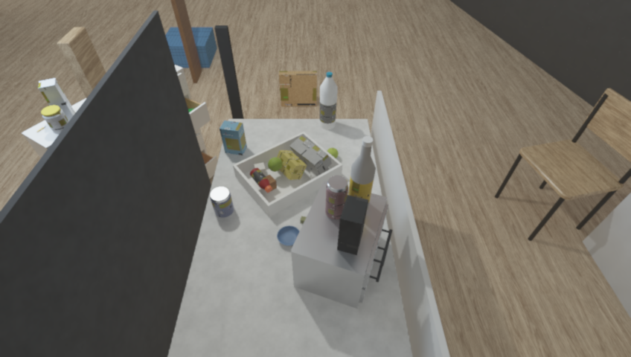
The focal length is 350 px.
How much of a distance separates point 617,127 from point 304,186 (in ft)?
6.21

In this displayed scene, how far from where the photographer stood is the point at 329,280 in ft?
3.77

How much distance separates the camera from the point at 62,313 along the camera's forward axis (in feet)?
3.08

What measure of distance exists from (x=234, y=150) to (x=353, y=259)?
921 millimetres

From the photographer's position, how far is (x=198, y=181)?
2.09 meters

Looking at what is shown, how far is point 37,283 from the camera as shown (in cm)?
85.5

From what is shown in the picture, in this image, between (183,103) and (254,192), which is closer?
(254,192)

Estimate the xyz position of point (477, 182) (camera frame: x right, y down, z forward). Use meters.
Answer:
(1.236, 0.031, 2.689)

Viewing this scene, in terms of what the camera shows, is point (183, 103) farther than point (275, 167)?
Yes

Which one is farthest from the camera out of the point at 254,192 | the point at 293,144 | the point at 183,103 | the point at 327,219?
the point at 183,103

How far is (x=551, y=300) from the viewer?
2.05 meters

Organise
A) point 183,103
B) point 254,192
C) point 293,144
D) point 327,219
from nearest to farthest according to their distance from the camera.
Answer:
1. point 327,219
2. point 254,192
3. point 293,144
4. point 183,103

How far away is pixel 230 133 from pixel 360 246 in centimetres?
88.1

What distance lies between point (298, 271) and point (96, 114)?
0.81 m

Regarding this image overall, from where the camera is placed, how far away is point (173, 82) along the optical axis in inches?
67.30

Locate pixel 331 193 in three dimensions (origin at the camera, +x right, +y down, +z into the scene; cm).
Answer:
(5.0, 4.5, 109.8)

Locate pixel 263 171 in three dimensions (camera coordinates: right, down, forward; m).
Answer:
(-0.240, -0.033, 1.635)

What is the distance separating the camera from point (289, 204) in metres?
1.53

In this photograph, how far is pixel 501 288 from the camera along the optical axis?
6.868ft

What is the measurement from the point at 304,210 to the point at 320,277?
41.2cm

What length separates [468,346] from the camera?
1868 mm

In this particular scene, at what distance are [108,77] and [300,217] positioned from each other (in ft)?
2.82
